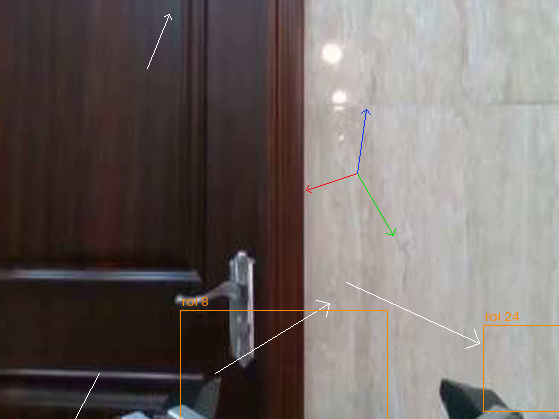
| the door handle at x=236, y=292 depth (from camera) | 78 cm |
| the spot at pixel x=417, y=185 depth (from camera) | 69 cm |
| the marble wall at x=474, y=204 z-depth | 67 cm |
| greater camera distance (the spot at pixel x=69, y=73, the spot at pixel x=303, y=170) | The spot at pixel x=69, y=73 |
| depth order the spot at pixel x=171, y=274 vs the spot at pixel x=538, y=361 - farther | The spot at pixel x=171, y=274 |
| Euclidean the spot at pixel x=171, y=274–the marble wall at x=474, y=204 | 51 cm |
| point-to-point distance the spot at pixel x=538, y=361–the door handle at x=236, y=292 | 47 cm |
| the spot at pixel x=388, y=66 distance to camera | 70 cm |
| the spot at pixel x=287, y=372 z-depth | 68 cm |
